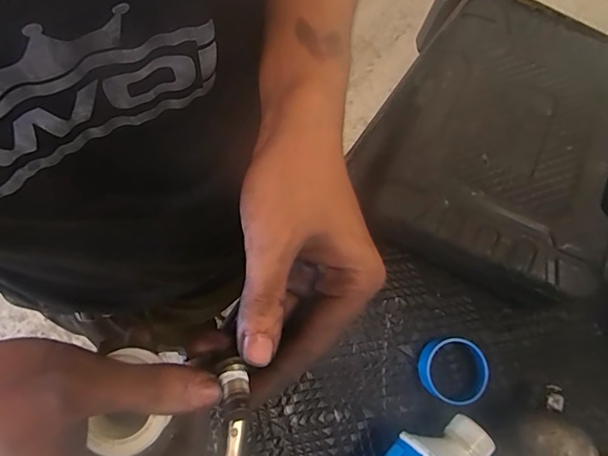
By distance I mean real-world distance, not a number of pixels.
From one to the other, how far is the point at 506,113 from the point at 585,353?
0.691 feet

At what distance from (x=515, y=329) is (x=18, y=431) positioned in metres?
0.345

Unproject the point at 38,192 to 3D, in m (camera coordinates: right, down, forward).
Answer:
(-0.144, -0.019, 0.231)

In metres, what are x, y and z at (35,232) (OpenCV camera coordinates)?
(-0.161, 0.003, 0.255)

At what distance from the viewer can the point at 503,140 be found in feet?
1.154

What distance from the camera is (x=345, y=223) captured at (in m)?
0.204

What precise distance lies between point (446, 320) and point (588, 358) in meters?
0.123

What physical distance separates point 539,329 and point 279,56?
0.993 feet

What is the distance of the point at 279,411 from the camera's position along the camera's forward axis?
0.332 meters

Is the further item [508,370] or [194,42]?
[508,370]

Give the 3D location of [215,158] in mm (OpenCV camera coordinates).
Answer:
(-58, -46, 282)

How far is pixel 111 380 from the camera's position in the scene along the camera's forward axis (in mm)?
176

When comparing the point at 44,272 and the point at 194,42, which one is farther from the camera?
the point at 44,272

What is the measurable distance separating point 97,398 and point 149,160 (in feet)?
0.466

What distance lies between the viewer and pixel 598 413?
1.119 feet

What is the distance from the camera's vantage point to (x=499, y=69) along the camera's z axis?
14.80 inches

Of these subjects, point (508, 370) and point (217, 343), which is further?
point (508, 370)

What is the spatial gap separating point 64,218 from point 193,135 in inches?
3.57

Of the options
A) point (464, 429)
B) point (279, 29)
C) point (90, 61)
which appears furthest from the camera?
point (464, 429)

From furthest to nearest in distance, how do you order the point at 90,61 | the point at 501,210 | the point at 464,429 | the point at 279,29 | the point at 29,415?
the point at 501,210 > the point at 464,429 > the point at 279,29 > the point at 90,61 > the point at 29,415

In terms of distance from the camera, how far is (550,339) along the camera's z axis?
36.0cm

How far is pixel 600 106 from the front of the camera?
36.5cm

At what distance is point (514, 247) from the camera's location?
0.320m
